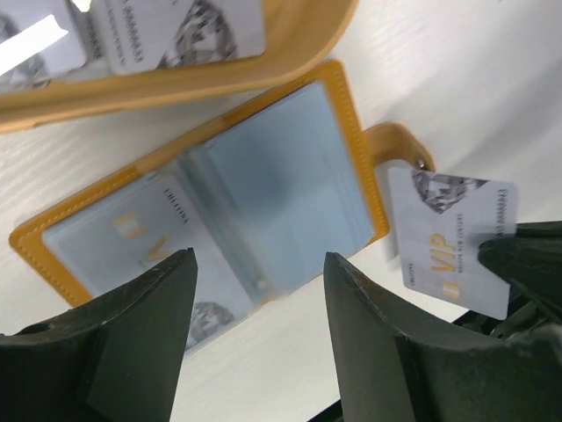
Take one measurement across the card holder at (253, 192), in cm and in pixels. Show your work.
Physical size ~ 16.0 cm
Edge pixels: (72, 304), (367, 143)
Size in the image = sqrt((367 - 72)**2 + (304 - 143)**2) = 336 px
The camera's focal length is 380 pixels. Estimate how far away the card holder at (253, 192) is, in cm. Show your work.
Distance = focal length * physical size / size in the image = 380 * 16.0 / 336 = 18.1 cm
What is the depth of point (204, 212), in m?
0.171
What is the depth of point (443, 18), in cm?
18.5
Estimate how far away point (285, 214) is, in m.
0.185
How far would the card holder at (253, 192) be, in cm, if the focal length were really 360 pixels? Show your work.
Distance = focal length * physical size / size in the image = 360 * 16.0 / 336 = 17.1 cm
